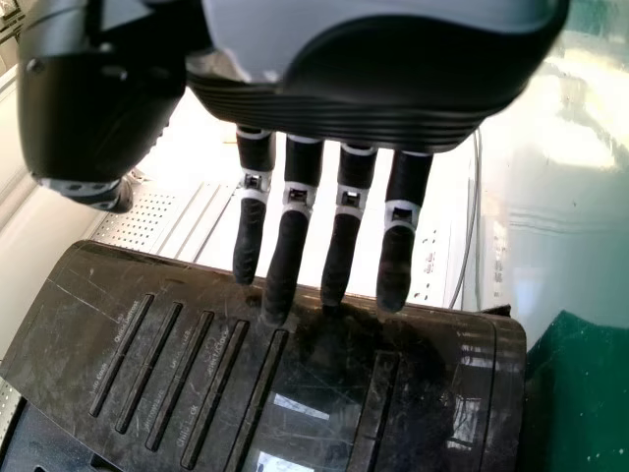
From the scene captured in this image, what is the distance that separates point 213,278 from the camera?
0.143 m
